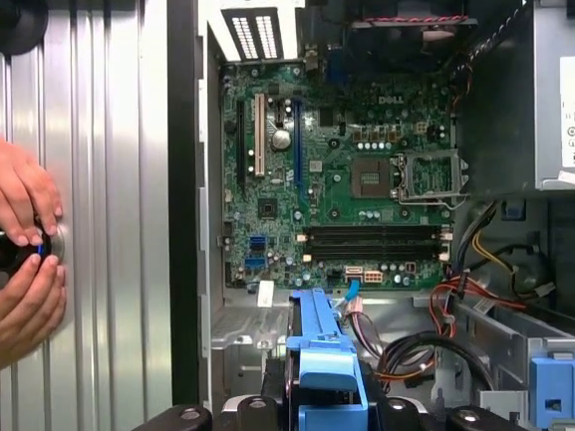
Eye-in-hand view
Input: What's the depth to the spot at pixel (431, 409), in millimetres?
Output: 426 mm
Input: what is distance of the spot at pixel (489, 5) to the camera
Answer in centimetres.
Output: 29.1 cm
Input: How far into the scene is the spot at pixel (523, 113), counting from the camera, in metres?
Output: 0.290 m
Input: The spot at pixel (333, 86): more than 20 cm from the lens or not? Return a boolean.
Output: true
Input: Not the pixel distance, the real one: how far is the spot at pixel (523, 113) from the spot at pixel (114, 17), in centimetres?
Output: 43.4 cm
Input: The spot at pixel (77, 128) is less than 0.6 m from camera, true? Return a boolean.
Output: true
